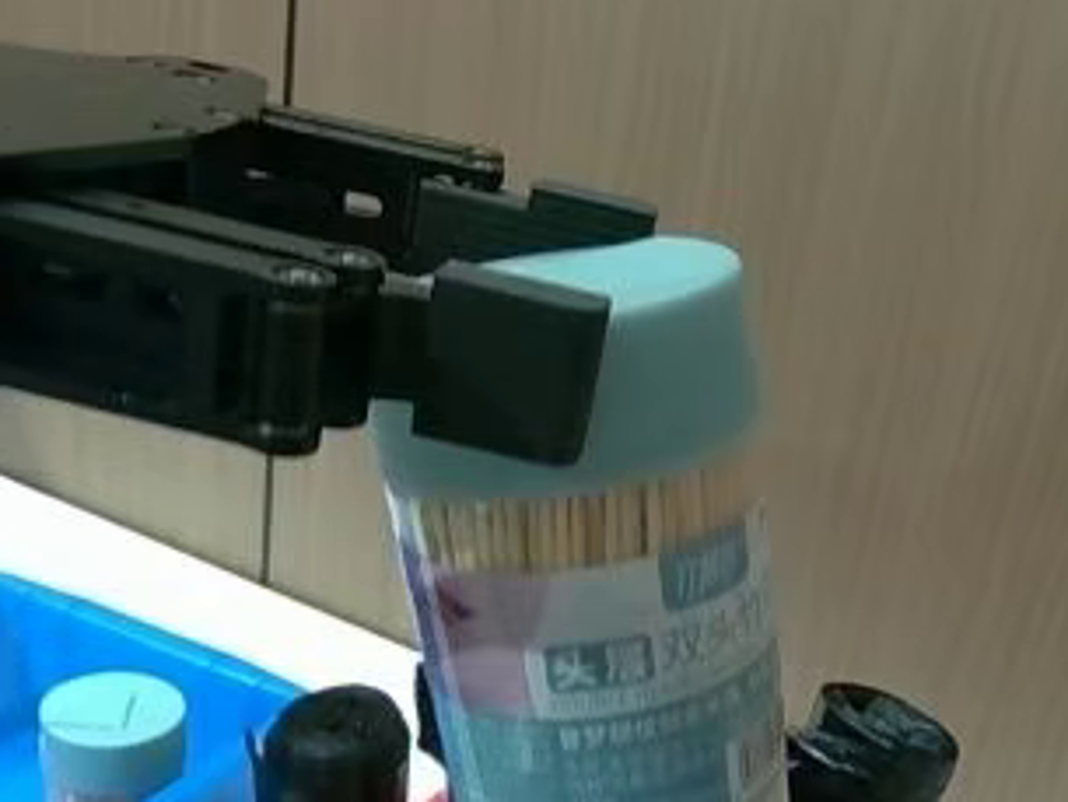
<question>Edge to edge, how wide is the pale blue-grey lid at [113, 726] (centimetres)? Roughly is fine. Answer in a sentence.</question>
<answer>The estimated width of the pale blue-grey lid at [113, 726] is 5 centimetres.</answer>
